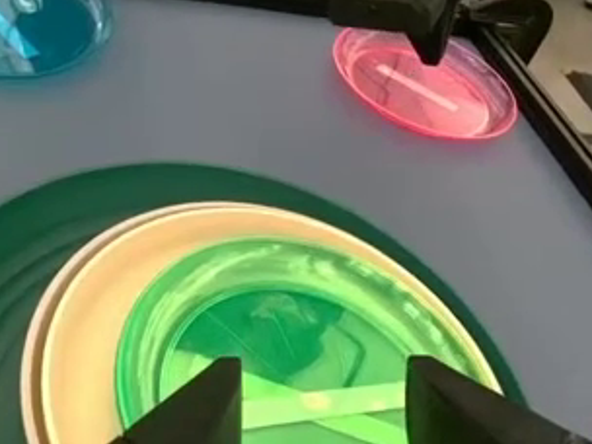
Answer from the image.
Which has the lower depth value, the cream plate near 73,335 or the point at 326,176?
The cream plate near 73,335
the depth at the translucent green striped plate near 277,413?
Roughly 23.8 centimeters
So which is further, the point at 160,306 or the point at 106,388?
The point at 160,306
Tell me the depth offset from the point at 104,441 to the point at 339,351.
Roughly 7.7 centimeters
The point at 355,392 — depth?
Roughly 25.7 centimeters
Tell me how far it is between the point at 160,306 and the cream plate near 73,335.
Roughly 3.7 centimeters
